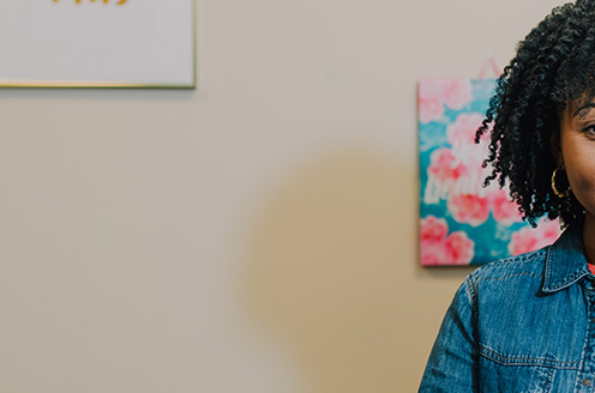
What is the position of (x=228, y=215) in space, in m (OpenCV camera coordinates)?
(-0.13, 0.03, 1.46)

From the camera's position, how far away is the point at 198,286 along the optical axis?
4.82 ft

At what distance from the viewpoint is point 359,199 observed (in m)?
1.47

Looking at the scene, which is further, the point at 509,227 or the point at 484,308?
the point at 509,227

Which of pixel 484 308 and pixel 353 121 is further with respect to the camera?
pixel 353 121

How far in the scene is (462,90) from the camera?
143cm

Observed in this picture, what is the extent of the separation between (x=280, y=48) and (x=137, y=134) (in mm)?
318

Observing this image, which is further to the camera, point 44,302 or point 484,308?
point 44,302

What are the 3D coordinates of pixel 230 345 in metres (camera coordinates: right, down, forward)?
(-0.13, 0.29, 1.48)

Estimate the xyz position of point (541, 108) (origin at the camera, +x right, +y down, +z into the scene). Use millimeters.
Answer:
(302, -110, 960)

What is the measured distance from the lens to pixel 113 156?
1446mm

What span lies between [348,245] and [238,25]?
1.53ft

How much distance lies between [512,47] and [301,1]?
40cm

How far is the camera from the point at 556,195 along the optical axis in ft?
3.36

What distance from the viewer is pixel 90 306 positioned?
4.83 ft

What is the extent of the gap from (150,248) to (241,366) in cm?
29

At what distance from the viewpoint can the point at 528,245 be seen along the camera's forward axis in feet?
4.84

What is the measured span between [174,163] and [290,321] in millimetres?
376

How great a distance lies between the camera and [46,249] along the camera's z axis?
1461mm

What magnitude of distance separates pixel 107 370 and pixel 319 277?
0.45 meters

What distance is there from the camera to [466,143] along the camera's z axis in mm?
1438
